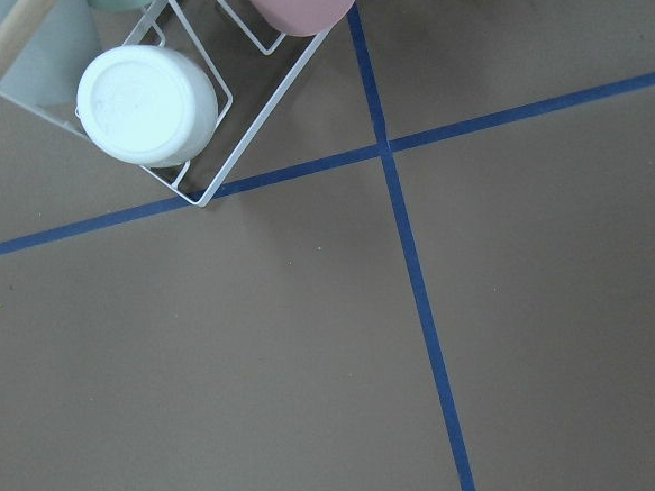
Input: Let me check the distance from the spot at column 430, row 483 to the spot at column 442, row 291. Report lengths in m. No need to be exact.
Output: 0.15
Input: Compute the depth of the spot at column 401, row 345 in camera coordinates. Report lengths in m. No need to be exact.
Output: 0.41
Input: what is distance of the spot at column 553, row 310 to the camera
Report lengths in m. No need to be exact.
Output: 0.39
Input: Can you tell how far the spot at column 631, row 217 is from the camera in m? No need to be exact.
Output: 0.39
